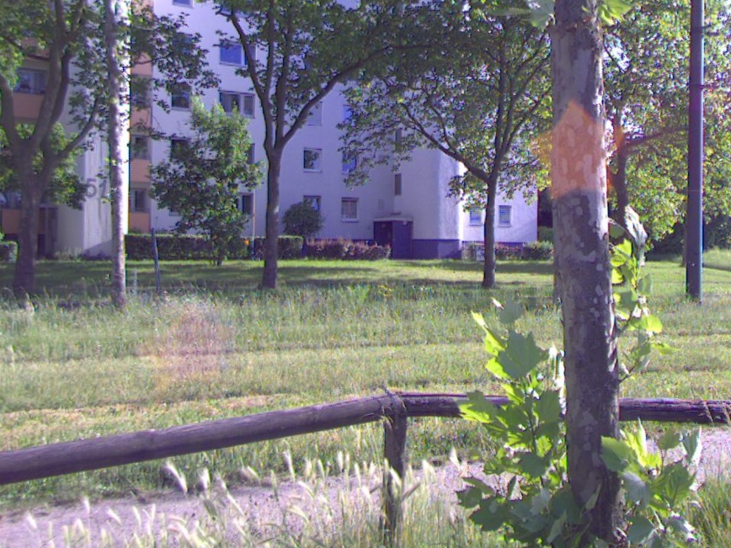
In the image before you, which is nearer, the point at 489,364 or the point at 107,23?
the point at 489,364

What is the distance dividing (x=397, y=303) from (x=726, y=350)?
674 centimetres

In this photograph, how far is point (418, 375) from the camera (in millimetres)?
8419

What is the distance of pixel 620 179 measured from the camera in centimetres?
3379

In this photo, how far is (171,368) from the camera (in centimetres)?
822

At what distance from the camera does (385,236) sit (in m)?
53.0

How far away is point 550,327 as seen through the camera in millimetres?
2786

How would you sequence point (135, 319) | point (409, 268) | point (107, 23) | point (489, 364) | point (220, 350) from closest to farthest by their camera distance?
point (489, 364)
point (220, 350)
point (135, 319)
point (107, 23)
point (409, 268)

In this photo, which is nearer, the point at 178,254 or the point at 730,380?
the point at 730,380

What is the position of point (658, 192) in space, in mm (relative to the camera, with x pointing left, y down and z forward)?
(-13841, -3702, 38192)

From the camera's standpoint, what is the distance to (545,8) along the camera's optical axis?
8.72 feet

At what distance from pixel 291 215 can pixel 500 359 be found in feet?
124

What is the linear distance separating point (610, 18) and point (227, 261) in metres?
33.0

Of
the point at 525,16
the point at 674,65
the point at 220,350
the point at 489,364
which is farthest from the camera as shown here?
the point at 674,65

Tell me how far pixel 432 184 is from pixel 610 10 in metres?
47.4

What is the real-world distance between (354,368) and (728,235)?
63.5 meters

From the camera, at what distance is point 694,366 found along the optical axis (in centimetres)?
904

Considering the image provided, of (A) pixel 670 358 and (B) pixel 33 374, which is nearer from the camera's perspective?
(B) pixel 33 374

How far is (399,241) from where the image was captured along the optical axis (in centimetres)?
5068

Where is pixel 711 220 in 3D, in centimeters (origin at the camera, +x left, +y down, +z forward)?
(-2745, -404, 6380)

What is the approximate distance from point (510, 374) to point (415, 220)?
4191 centimetres

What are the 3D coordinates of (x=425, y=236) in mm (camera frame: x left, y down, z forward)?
(-3711, -2158, 49848)

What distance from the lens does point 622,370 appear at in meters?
8.55
